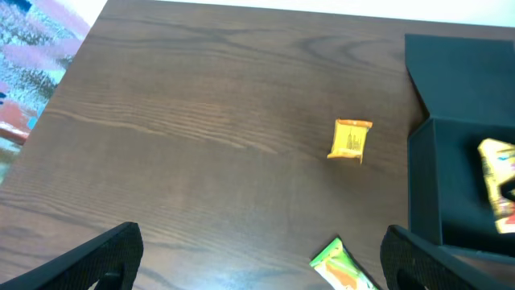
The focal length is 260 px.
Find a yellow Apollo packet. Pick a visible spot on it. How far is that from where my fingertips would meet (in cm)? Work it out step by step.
Where the fingertips would meet: pixel (256, 237), depth ≈ 9.5 cm
Yellow Apollo packet: pixel (351, 129), depth ≈ 44.6 cm
Forward = object depth - fingertip depth = 44.6 - 9.5 = 35.1 cm
Right of the fingertips ≈ 15.8 cm
Down from the fingertips ≈ -6.1 cm
Total distance = √(forward² + right² + down²) = √(35.1² + 15.8² + (-6.1)²) = 39.0 cm
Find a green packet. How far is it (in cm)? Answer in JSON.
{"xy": [333, 263], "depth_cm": 37.7}
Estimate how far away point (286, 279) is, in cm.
39.1
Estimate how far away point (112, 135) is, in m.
0.515
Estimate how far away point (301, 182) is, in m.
0.445
